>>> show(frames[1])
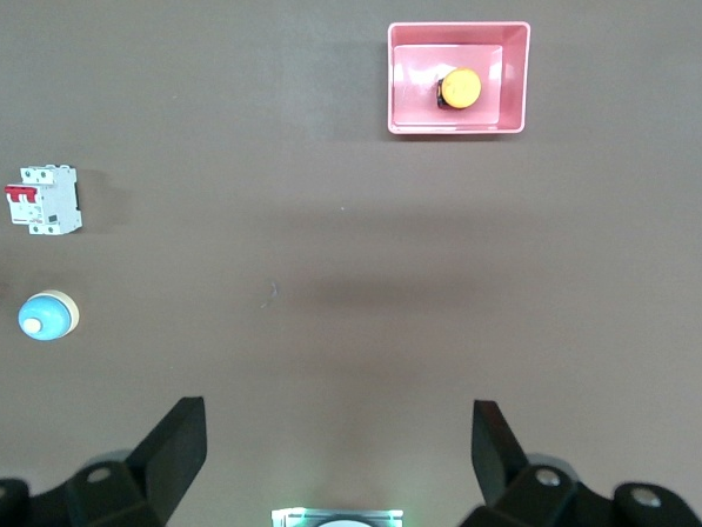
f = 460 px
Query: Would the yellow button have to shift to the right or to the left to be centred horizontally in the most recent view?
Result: left
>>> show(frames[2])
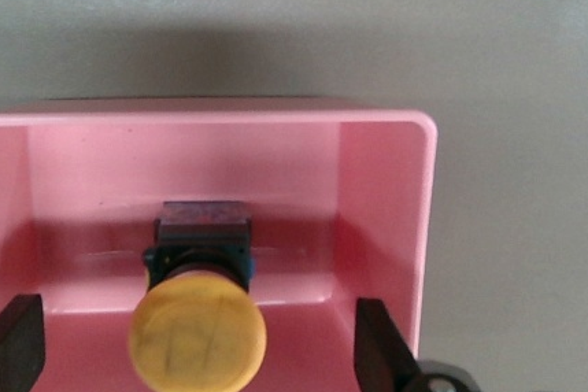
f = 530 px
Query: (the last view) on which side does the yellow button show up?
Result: left
